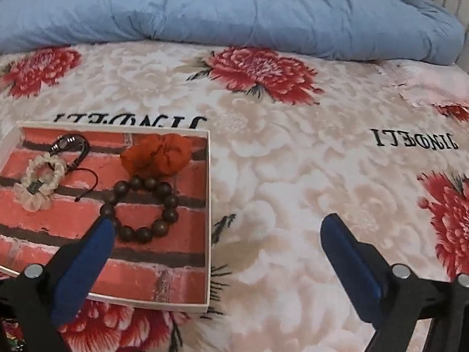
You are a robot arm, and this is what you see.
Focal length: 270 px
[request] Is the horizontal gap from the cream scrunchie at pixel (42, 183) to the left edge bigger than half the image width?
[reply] no
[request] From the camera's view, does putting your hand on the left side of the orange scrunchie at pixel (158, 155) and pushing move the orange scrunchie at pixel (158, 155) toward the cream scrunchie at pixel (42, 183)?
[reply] no
